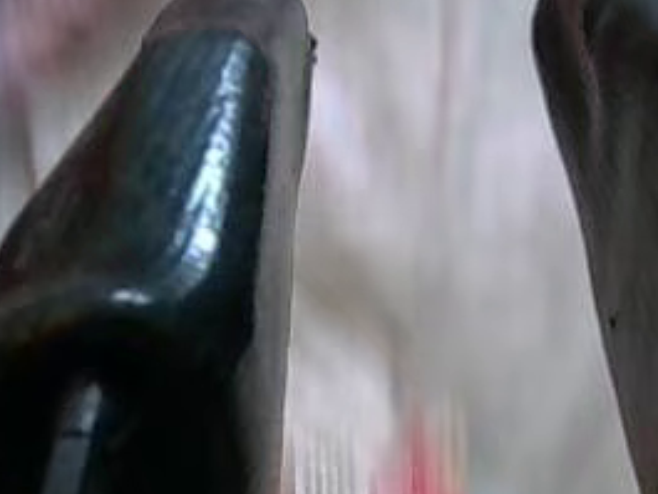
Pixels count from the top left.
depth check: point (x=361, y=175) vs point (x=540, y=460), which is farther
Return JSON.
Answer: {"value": "point (x=361, y=175)"}
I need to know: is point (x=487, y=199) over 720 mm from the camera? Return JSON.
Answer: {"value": false}
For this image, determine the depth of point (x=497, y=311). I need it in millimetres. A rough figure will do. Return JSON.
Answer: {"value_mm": 408}
